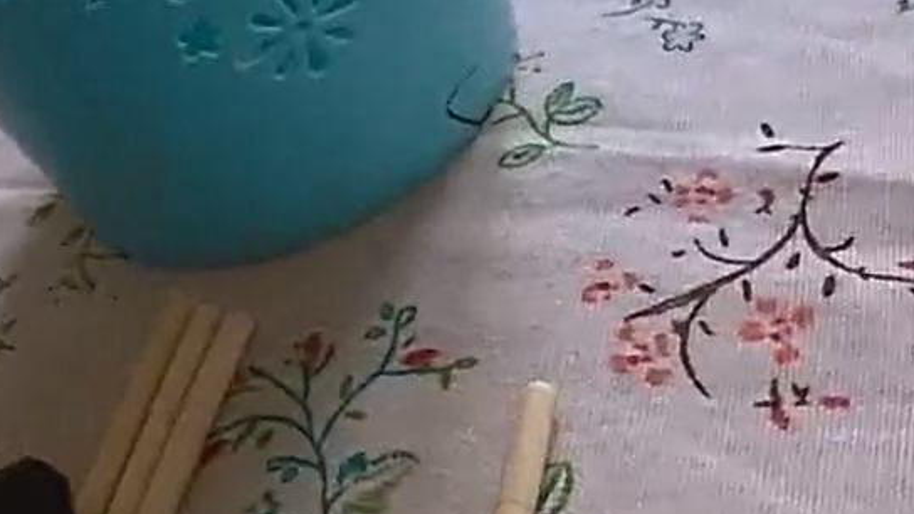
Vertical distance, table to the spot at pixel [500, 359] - 0.0 inches.
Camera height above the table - 4.9 inches.
